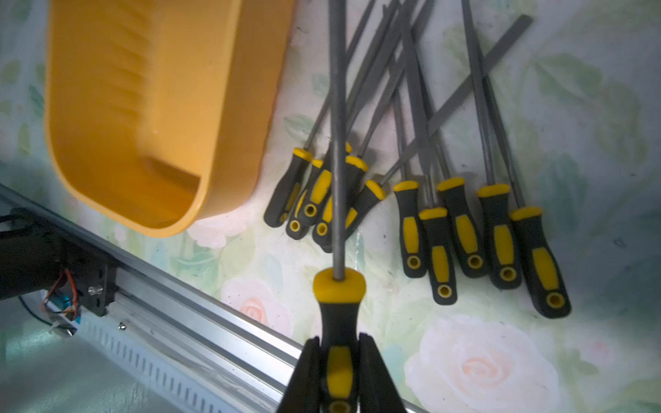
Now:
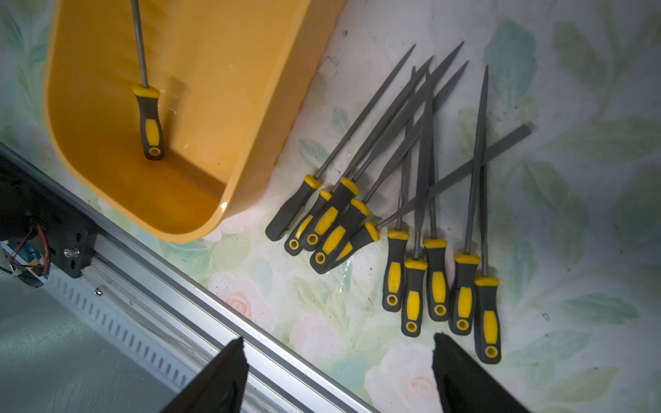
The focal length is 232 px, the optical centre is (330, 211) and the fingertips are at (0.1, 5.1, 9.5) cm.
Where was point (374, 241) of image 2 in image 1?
[380, 201]
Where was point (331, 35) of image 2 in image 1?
[296, 5]
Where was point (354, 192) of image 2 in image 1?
[347, 151]
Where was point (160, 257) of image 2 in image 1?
[174, 277]
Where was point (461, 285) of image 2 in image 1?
[493, 224]
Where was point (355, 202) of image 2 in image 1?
[349, 159]
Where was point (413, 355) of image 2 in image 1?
[457, 331]
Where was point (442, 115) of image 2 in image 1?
[425, 43]
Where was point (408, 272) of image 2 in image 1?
[425, 224]
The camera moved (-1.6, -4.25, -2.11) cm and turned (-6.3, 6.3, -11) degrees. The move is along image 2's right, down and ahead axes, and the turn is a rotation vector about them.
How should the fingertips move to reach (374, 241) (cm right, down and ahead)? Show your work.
Match in image 1: (380, 201)
Lens distortion: small
Corrected for the turn = (380, 201) rotated by (6.3, -6.3, 11) degrees = (358, 183)
Shift in y = 183 - 241 = -58 px
Pixels from centre = 183 - 211 = -28 px
Depth = (focal length * move down - pixels from centre * move ahead) / shift = (232 * (-4.25) - (-28) * (-2.11)) / (-58) = (-986 - 59.08) / (-58) = -1045.08 / (-58) = 18.0 cm
Right of the camera = (x - centre x) * depth / focal length = (374 - 330) * 18.0 / 232 = 3.4 cm
Down from the camera = (y - centre y) * depth / focal length = (241 - 211) * 18.0 / 232 = 2.3 cm
From the fingertips = (right, down, depth) - fingertips = (3.4, 2.3, 18.0) - (0.1, 5.1, 9.5) = (3.3, -2.8, 8.5) cm
Between the fingers? no
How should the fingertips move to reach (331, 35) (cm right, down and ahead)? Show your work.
Match in image 1: (296, 5)
Lens distortion: small
Corrected for the turn = (296, 5) rotated by (6.3, -6.3, 11) degrees = (312, -55)
Shift in y = -55 - 35 = -90 px
Pixels from centre = -55 - 211 = -266 px
Depth = (focal length * move down - pixels from centre * move ahead) / shift = (232 * (-4.25) - (-266) * (-2.11)) / (-90) = (-986 - 561.26) / (-90) = -1547.26 / (-90) = 17.2 cm
Right of the camera ~ 0.0 cm
Down from the camera ~ -12.2 cm
From the fingertips = (right, down, depth) - fingertips = (0.0, -12.2, 17.2) - (0.1, 5.1, 9.5) = (-0.1, -17.3, 7.7) cm
Between the fingers? no
